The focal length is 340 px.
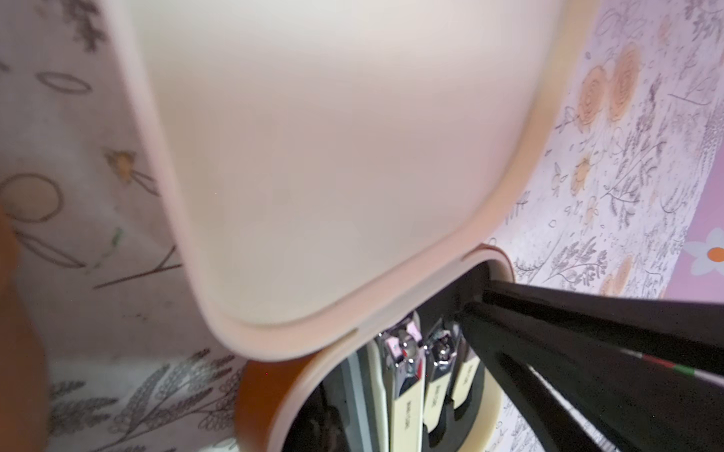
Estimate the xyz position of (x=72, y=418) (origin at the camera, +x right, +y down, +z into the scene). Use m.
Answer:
(-0.056, 0.035, 0.059)

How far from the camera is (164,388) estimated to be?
6.9cm

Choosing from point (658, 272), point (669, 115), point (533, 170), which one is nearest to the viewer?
point (533, 170)

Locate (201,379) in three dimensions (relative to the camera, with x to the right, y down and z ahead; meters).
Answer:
(-0.038, 0.034, 0.074)

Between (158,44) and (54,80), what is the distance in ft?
0.054

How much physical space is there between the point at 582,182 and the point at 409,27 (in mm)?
171

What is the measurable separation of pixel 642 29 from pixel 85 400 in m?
0.281

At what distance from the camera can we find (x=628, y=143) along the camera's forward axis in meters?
0.234

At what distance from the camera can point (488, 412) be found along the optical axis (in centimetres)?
16.2

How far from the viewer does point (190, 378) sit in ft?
0.238

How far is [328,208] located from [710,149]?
19.05 inches

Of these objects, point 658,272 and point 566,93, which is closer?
point 566,93

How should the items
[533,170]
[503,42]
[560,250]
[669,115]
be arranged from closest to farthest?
[503,42] → [533,170] → [560,250] → [669,115]

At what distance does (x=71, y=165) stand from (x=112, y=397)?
4.4 cm

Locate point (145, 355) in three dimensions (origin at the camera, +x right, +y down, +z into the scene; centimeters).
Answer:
(-4.5, 2.5, 6.5)

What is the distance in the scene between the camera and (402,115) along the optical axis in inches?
3.16

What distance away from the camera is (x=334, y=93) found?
0.067 m

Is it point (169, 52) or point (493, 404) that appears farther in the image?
point (493, 404)

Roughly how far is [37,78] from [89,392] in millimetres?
53

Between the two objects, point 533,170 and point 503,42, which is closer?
point 503,42

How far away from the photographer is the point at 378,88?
0.073 m

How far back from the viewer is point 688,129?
312 millimetres

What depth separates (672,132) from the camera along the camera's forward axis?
11.41 inches
